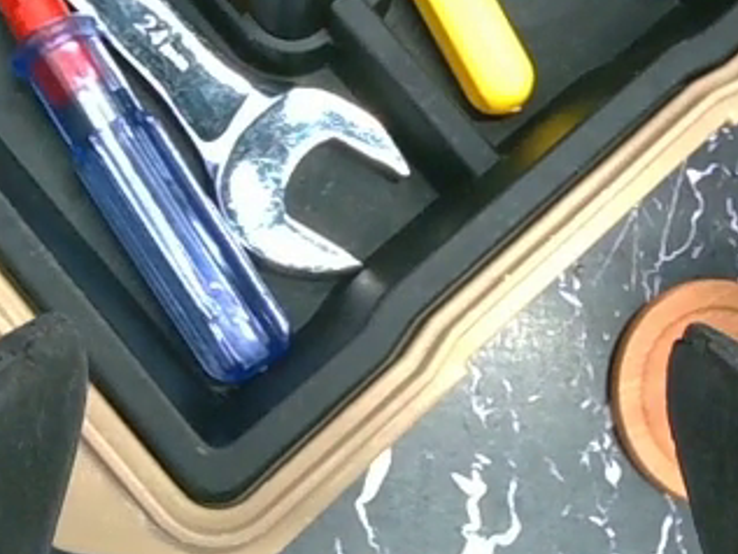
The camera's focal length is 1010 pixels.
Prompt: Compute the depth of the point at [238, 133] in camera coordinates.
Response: 252 millimeters.

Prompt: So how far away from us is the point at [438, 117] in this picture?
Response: 246 millimeters.

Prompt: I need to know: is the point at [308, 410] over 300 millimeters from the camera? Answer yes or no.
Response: No.

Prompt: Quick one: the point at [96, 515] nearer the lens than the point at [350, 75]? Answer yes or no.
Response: Yes.

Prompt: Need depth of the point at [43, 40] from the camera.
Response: 236 millimeters.

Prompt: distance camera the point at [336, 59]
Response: 258 millimeters.

